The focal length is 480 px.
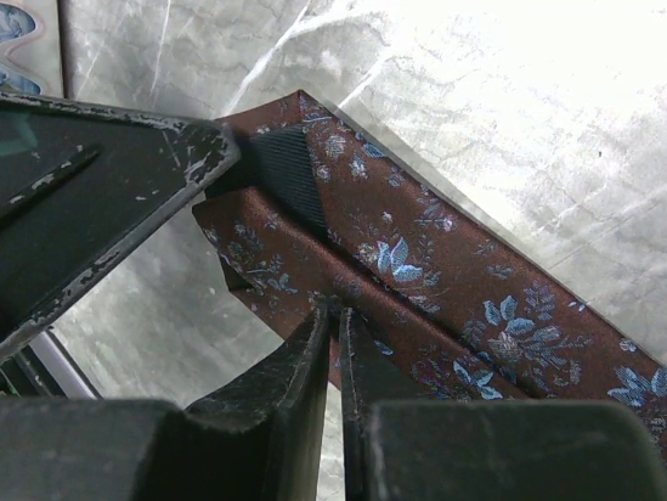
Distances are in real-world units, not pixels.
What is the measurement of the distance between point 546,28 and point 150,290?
0.18 metres

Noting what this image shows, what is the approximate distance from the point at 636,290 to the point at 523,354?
31 mm

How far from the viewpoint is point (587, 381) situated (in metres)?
0.11

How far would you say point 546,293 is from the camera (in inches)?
4.51

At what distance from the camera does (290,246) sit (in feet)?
0.48

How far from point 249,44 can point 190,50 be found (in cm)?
2.8

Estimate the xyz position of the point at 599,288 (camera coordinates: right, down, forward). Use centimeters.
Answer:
(6.4, 0.9, 11.1)

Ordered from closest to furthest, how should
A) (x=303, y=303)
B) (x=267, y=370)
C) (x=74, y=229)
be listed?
(x=267, y=370) < (x=74, y=229) < (x=303, y=303)

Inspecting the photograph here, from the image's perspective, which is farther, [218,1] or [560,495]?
[218,1]

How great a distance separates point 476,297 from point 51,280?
105 mm

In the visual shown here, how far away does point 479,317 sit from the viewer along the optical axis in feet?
0.41

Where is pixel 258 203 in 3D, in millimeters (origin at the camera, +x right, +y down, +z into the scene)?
(-23, -14, 148)

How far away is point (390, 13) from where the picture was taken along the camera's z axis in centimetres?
12.7

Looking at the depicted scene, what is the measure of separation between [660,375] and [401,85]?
0.312ft

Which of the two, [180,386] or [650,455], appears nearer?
[650,455]

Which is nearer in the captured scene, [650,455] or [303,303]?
[650,455]

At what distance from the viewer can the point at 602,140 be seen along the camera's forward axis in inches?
4.14

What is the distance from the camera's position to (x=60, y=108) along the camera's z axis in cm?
11.7

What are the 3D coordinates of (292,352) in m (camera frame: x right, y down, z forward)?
(-0.009, 0.023, 0.106)

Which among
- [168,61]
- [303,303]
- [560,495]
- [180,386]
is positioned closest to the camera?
[560,495]

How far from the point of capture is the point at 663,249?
0.10 metres

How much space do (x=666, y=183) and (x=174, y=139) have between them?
0.12 meters

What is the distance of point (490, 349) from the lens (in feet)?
0.41
